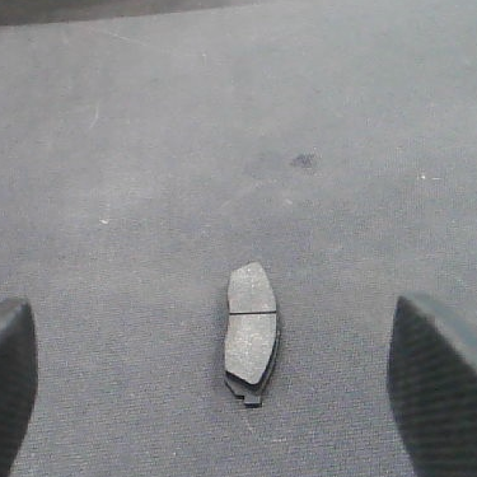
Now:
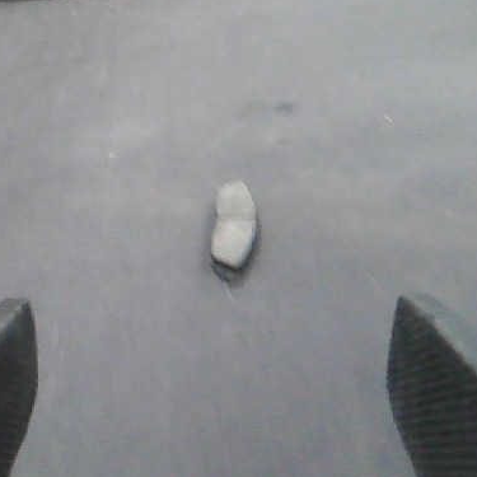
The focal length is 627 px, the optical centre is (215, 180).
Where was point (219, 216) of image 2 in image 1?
[233, 312]
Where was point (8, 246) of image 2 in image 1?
out of view
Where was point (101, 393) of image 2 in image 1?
out of view
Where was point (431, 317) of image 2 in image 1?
on the gripper
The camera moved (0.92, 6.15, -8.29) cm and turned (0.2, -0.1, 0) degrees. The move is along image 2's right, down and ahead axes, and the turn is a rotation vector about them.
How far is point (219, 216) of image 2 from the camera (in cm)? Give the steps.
In image 1: (233, 312)
Lens distortion: small
Without the rotation = (233, 312) rotated by (-0.2, 0.1, 0) degrees = (234, 314)
Parallax in y = 314 − 216 = 98 px
Pixels from centre = 314 − 180 = 134 px
Depth = (focal length × move down − pixels from centre × move ahead) / parallax = (627 × 6.15 − 134 × (-8.29)) / 98 = (3856.05 − (-1110.86)) / 98 = 4966.91 / 98 = 50.7 cm
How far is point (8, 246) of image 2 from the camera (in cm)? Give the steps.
In image 1: out of view, so can't triangulate
Estimated depth ≈ 51.7 cm
